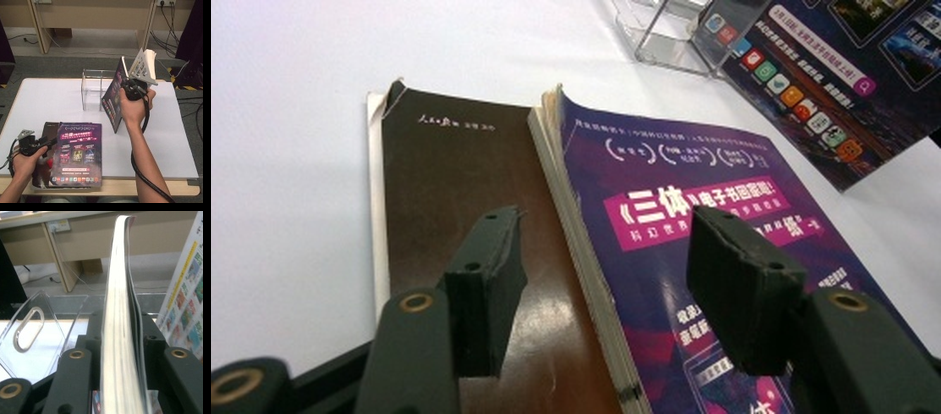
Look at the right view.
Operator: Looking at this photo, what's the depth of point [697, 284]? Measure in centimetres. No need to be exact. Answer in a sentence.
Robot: From the lens, point [697, 284] is about 9 centimetres away.
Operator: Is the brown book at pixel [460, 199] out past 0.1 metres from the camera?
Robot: yes
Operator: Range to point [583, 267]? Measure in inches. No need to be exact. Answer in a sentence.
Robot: Relative to the camera, point [583, 267] sits at a depth of 6 inches.
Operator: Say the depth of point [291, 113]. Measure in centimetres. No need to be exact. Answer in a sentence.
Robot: The distance between the lens and point [291, 113] is 14 centimetres.
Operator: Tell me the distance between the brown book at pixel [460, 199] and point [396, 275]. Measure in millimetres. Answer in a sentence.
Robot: The brown book at pixel [460, 199] and point [396, 275] sit about 37 millimetres from each other.
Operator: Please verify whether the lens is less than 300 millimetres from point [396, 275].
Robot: yes
